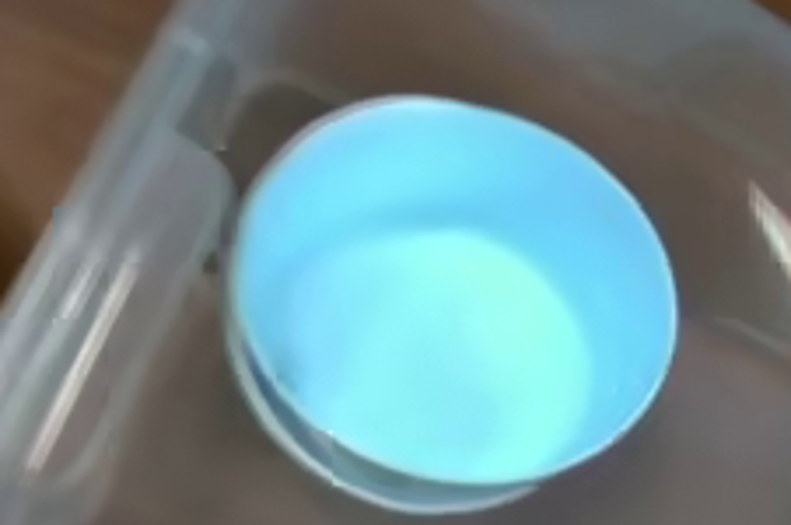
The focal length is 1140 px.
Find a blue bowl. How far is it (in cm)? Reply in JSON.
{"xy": [449, 274], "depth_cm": 35.1}
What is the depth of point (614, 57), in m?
0.32
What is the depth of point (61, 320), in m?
0.22
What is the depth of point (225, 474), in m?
0.35
